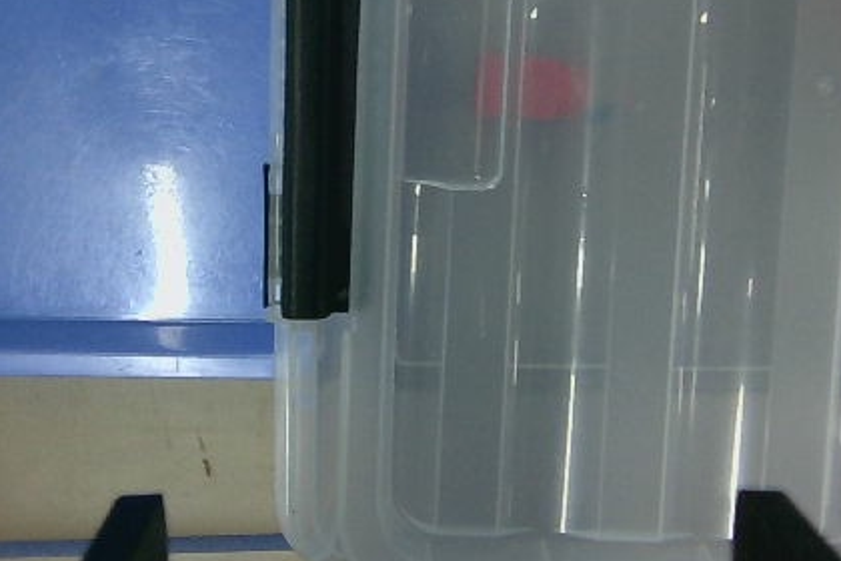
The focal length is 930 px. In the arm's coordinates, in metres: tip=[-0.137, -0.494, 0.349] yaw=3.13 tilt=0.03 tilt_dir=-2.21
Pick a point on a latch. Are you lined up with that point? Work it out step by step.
Latch: at (319, 65)
Going straight down, the gripper lands at: (395, 223)
Error right in the image: about -0.032 m
Error up in the image: about 0.081 m
Image right, in the arm's axes = (cos(yaw), sin(yaw)) = (cos(3.13), sin(3.13)) = (-1.000, 0.012)
Image up, in the arm's axes = (-sin(yaw), cos(yaw)) = (-0.012, -1.000)
Move = error right * image right + error up * image up = -0.032 * (-1.000, 0.012) + 0.081 * (-0.012, -1.000) = (0.031, -0.081) m
Target = tip + move = (-0.137, -0.494) + (0.031, -0.081) = (-0.106, -0.575) m
Length of the move = sqrt(0.031^2 + (-0.081)^2) = 0.087 m
Lined up (within 0.02 m)? 0.087 >= 0.02, so no
